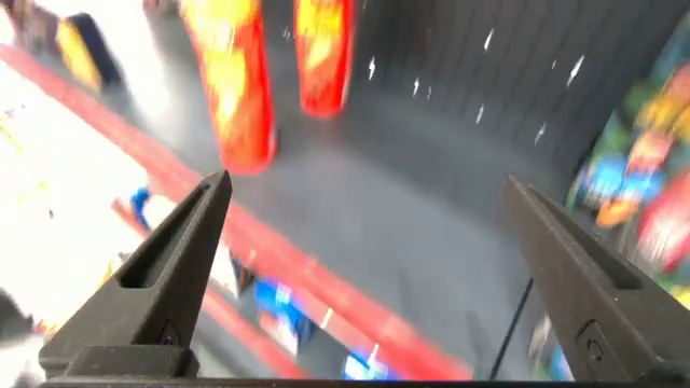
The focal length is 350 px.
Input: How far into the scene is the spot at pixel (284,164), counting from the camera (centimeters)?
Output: about 40.2 centimeters
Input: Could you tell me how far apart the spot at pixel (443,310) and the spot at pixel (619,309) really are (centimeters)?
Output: about 23.4 centimeters
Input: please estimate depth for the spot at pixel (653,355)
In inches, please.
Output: about 2.5 inches
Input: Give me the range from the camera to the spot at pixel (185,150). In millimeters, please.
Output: about 409 millimeters
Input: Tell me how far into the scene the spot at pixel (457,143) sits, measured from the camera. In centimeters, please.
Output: about 43.5 centimeters
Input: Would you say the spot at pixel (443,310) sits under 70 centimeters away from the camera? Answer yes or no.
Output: yes
